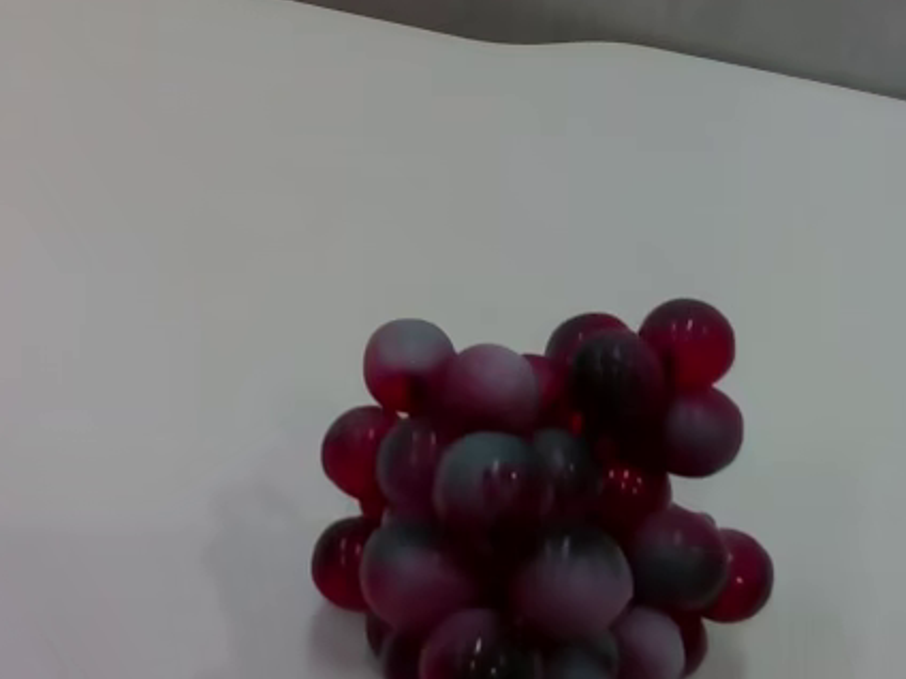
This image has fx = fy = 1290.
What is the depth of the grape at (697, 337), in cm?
25.1
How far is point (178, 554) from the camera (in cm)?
28.2
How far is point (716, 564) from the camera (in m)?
0.243
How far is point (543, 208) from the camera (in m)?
0.399
